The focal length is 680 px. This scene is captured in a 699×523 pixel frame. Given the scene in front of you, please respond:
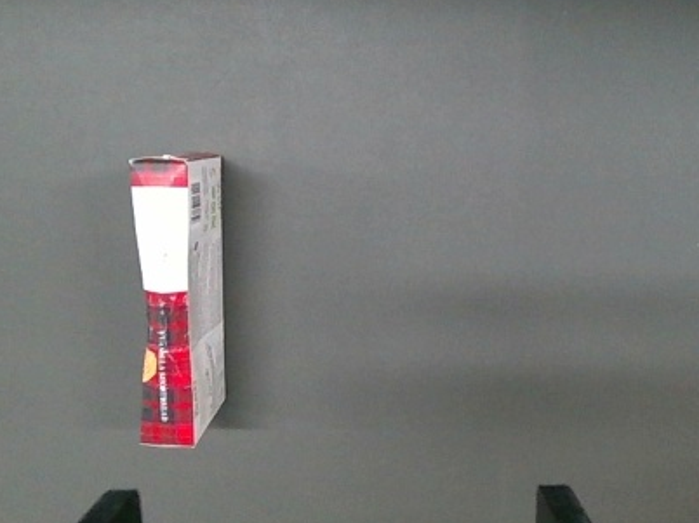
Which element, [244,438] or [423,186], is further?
[244,438]

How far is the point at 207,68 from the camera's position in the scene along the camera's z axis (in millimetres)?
522

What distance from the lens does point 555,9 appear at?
0.503m

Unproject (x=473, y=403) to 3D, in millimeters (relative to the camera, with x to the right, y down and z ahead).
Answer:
(105, 120, 559)

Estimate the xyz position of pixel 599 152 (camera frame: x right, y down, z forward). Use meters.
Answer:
(0.195, -0.085, 0.519)

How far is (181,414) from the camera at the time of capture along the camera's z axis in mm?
473

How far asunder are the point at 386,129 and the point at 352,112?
1.18 inches

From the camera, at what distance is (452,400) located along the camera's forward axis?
1.834ft

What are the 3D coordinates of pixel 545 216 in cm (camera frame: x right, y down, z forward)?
(15.6, -3.6, 53.0)

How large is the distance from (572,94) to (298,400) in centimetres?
33.0

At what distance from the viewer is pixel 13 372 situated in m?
0.570

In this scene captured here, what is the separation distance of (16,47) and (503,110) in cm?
37.3

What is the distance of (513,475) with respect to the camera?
56.8 cm

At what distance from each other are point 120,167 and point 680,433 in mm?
511

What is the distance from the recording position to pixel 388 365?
0.556 meters

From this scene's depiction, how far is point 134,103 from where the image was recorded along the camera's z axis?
52.8cm

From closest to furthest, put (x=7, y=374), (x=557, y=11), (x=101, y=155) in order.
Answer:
1. (x=557, y=11)
2. (x=101, y=155)
3. (x=7, y=374)

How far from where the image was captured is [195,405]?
0.479 m

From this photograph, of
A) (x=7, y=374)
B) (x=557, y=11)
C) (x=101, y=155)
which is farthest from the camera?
(x=7, y=374)

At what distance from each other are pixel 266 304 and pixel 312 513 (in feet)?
0.617

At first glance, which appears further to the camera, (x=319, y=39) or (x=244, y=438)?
(x=244, y=438)

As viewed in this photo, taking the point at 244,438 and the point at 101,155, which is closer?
the point at 101,155

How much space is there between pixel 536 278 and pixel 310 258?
18.3 cm
